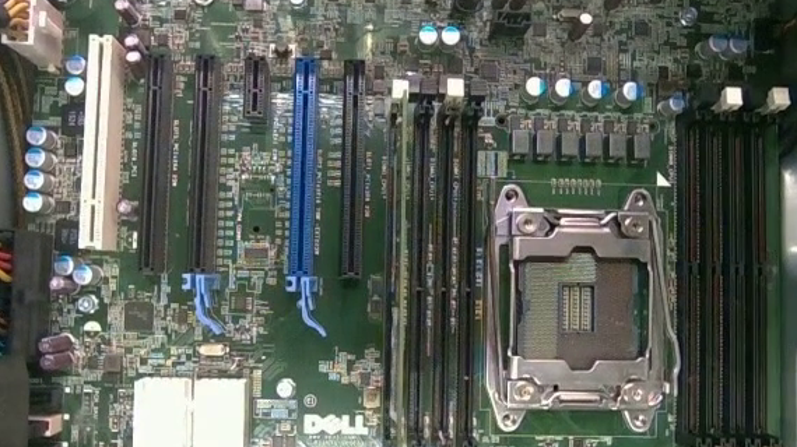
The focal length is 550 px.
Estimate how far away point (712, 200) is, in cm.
23.3
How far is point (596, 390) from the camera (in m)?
0.23
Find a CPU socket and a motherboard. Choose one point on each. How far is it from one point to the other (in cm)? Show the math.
CPU socket: at (585, 341), depth ≈ 23.1 cm
Motherboard: at (395, 208), depth ≈ 23.2 cm
Gap across the image ≈ 9.7 cm
Depth gap = 23.2 - 23.1 = 0.1 cm
Straight-line distance = √(gap across the image² + depth gap²) = √(9.7² + 0.1²) = 9.7 cm
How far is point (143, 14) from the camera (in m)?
0.23
